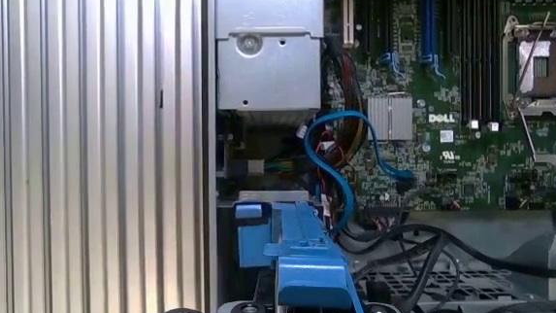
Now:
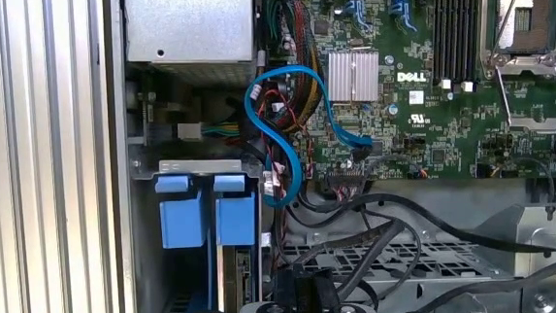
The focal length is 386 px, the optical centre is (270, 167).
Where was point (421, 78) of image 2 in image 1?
[450, 119]
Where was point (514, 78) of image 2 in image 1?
[536, 118]
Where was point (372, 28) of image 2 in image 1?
[405, 76]
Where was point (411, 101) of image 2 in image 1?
[442, 140]
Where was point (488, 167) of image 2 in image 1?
[516, 199]
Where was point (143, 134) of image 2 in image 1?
[223, 169]
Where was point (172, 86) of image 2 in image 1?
[242, 128]
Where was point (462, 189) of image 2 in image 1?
[492, 220]
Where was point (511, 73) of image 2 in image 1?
[533, 114]
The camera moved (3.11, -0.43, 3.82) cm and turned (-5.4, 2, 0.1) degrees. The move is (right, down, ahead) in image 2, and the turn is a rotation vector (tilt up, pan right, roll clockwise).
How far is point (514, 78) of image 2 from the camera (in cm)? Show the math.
Match in image 1: (536, 118)
Lens distortion: small
With the camera's turn undone = (536, 118) rotated by (5.4, -2, -0.1) degrees = (521, 82)
Parallax in x = 521 - 514 = 7 px, too small to triangulate
Estimated depth ≈ 35.1 cm
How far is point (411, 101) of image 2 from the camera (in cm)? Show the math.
Match in image 1: (442, 140)
Lens distortion: small
With the camera's turn undone = (442, 140) rotated by (5.4, -2, -0.1) degrees = (428, 103)
Parallax in x = 428 - 411 = 17 px
Pixels from centre = 428 - 270 = 158 px
Depth = (focal length * move right - pixels from centre * move ahead) / parallax = (386 * 3.11 - 158 * 3.82) / 17 = (1200.46 - 603.56) / 17 = 596.9 / 17 = 35.1 cm
